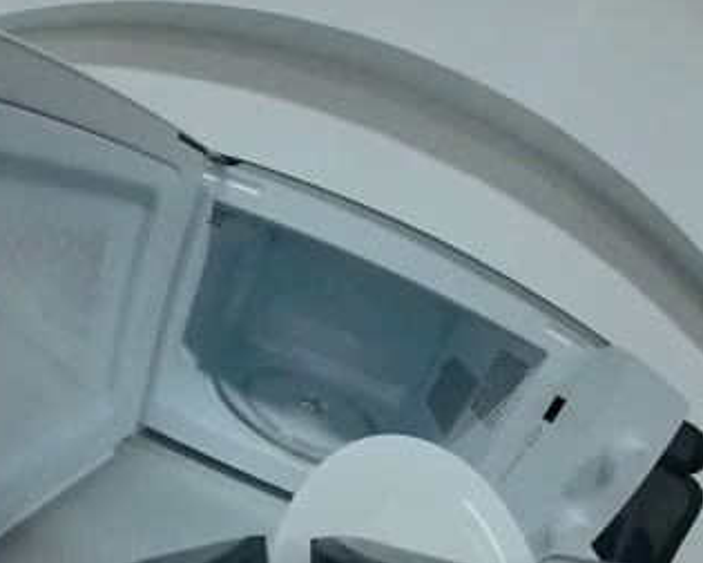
At what distance from the camera does the plate near 409,508 appear?
Approximately 0.133 m.
At what distance from the camera does the spot at 266,485 appear?
Approximately 0.272 m.
If you measured straight from the spot at 259,148 to the plate near 409,508 with a ruler, what would you get?
Approximately 0.243 m.
The spot at 81,110 vs the spot at 289,465: is the first one farther from the camera? (Y/N)
N.
Depth comparison between the spot at 507,459 and the spot at 322,387: which is farther?
The spot at 322,387.
